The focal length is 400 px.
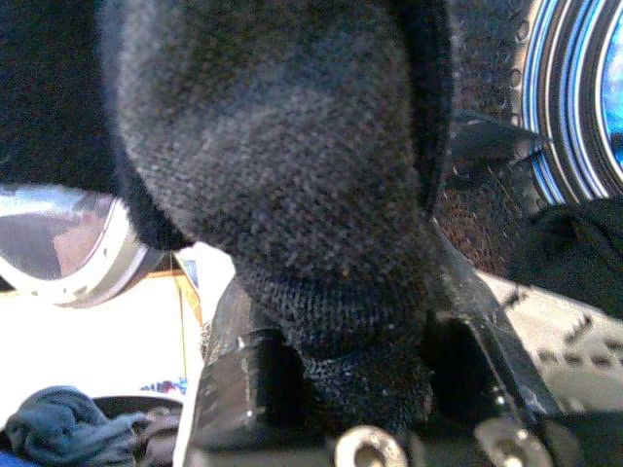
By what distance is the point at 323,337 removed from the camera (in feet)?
0.182

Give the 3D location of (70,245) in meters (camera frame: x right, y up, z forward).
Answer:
(-0.209, -0.015, 0.348)

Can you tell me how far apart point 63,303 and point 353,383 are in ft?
1.288

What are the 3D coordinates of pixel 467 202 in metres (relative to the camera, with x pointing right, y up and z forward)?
(0.216, 0.035, 0.525)

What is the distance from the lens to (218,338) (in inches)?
2.46

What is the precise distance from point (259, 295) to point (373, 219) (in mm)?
20

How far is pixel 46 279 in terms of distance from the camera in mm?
372

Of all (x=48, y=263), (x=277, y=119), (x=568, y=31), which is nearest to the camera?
(x=277, y=119)

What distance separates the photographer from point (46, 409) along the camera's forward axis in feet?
1.611

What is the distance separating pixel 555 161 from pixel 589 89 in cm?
9.5

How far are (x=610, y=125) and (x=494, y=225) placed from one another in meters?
0.191

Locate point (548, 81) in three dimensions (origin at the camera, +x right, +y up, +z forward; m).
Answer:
(0.315, 0.192, 0.506)

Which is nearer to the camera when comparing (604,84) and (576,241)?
(576,241)

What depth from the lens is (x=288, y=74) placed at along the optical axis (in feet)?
0.171

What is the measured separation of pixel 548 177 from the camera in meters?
0.526

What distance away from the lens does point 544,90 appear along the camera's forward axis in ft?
1.673

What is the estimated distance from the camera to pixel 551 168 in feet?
1.723

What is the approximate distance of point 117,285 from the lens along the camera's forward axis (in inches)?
13.31

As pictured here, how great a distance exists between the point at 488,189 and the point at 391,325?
530 millimetres

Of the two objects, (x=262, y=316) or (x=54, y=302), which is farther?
(x=54, y=302)

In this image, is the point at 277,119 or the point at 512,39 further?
the point at 512,39

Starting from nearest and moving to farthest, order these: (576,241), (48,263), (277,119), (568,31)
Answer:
(277,119) < (576,241) < (48,263) < (568,31)

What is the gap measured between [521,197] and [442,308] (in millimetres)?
542
